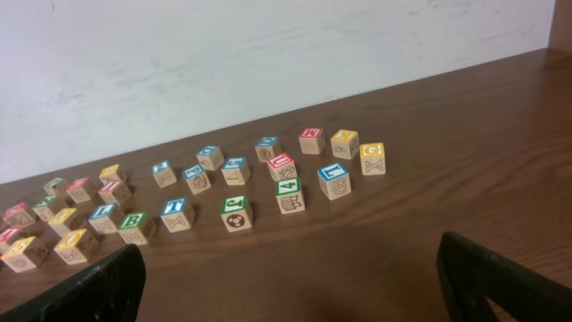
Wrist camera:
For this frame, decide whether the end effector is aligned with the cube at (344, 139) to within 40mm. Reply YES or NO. NO
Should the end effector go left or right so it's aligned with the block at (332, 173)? Right
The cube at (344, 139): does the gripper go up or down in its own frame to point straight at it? Down
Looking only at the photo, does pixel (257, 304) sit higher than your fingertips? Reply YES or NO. NO
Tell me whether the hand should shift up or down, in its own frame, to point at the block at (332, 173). Down
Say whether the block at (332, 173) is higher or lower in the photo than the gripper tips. Higher
